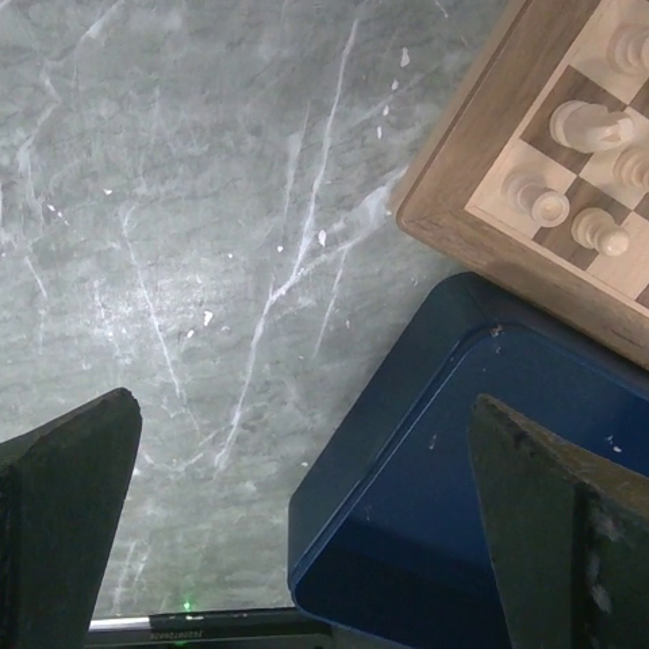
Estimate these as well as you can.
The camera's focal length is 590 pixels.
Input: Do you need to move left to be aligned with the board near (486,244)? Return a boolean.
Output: False
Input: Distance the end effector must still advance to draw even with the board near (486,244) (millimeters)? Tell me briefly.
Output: It's 103 mm.
